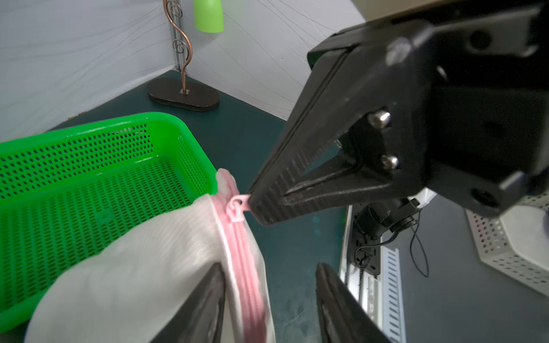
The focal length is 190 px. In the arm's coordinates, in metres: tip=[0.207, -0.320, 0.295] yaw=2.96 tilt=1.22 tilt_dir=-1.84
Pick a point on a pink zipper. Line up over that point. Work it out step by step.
Pink zipper: at (243, 258)
Spot straight below the gripper: (232, 328)
Offset right in the picture ≈ -0.016 m (measured parallel to the ground, though from here the point appears right of the landing spot)
Offset up in the picture ≈ 0.002 m
Picture right, in the arm's axes = (cos(yaw), sin(yaw)) = (cos(2.96), sin(2.96)) = (-0.984, 0.181)
Picture up, in the arm's axes = (-sin(yaw), cos(yaw)) = (-0.181, -0.984)
Move = offset right * picture right + offset up * picture up = -0.016 * (-0.984, 0.181) + 0.002 * (-0.181, -0.984) = (0.015, -0.005) m
Goal = tip + move = (0.207, -0.320) + (0.015, -0.005) = (0.222, -0.325) m
Distance to move = sqrt(0.015^2 + (-0.005)^2) = 0.016 m
Lined up before moving (within 0.02 m)? 0.016 < 0.02, so yes
